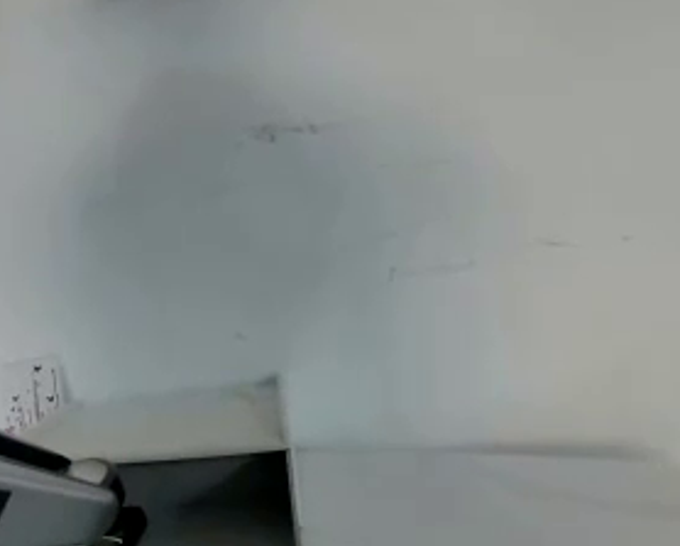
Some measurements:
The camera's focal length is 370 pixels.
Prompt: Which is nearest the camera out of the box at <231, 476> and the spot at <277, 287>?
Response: The box at <231, 476>.

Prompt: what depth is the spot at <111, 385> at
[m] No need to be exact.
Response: 0.33 metres.

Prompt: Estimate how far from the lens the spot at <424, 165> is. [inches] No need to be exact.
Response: 15 inches.

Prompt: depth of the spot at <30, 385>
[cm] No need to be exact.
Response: 30 centimetres.

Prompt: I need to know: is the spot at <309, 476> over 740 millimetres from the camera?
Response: No.

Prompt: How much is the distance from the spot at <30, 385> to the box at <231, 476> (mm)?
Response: 283 millimetres.

